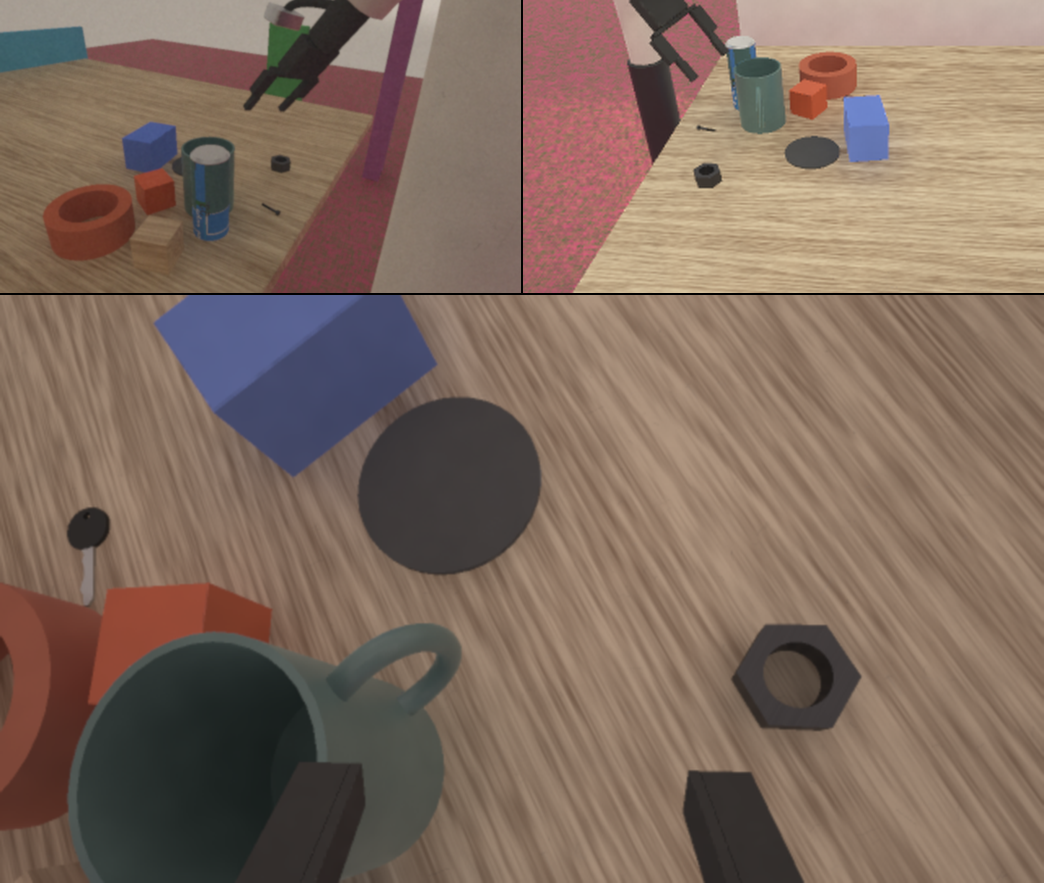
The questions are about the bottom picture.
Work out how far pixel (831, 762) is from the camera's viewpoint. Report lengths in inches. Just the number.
10.1
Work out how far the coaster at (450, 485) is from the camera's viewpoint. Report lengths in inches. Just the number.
12.4
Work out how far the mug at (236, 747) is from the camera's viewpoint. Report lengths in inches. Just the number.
10.6
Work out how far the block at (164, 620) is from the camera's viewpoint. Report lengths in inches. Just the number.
10.7
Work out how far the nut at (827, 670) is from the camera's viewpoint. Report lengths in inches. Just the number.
9.9
